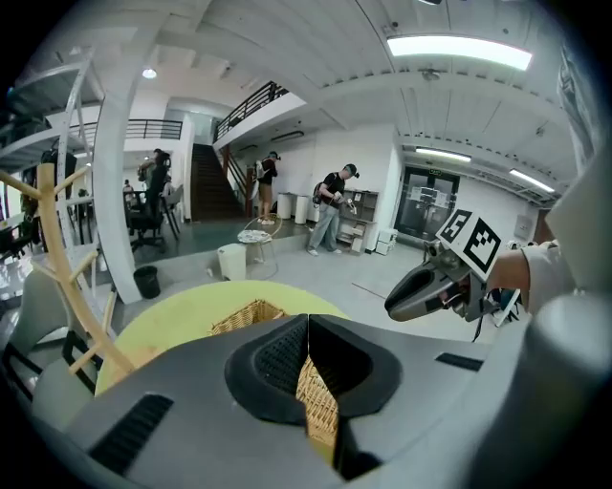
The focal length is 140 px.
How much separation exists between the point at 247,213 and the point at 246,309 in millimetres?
3793

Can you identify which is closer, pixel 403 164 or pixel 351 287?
pixel 351 287

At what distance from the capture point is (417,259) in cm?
308.9

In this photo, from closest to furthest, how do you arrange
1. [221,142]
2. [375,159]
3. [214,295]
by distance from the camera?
1. [214,295]
2. [375,159]
3. [221,142]

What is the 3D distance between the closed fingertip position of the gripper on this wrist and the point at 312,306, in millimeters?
326

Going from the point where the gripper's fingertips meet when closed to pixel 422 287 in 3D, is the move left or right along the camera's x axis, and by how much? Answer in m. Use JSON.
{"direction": "right", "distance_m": 0.159}

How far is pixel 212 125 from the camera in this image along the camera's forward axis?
517.7cm

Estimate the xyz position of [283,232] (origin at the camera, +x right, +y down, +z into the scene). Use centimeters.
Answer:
(-44.3, -19.5, 272.2)

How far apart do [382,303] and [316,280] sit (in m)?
0.866

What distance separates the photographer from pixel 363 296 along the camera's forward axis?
1.623 m

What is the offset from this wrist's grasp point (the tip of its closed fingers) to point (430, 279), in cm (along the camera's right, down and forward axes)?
(17.8, 0.2, 6.4)

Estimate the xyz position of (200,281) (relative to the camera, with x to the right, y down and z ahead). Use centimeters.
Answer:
(-122.3, 44.5, 141.2)

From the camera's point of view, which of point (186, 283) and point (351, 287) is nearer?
point (186, 283)

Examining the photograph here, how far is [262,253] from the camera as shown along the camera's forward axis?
2.010 meters

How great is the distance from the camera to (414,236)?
14.079 feet

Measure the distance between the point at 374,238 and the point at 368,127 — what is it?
243.6 cm

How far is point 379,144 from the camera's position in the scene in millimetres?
2444

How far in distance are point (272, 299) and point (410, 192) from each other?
5.489m

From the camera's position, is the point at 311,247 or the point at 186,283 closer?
the point at 186,283

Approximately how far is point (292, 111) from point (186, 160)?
2.280m

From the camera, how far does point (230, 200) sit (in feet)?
12.056

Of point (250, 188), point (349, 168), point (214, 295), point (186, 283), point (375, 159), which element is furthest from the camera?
point (250, 188)

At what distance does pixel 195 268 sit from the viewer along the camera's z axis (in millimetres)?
1440

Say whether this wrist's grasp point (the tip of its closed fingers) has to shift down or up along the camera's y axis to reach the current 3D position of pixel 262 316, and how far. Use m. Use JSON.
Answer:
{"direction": "down", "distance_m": 0.103}

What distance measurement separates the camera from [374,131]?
95.19 inches

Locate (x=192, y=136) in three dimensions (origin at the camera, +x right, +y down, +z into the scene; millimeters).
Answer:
(-2291, -2152, 2041)

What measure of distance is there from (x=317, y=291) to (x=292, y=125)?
3983 mm
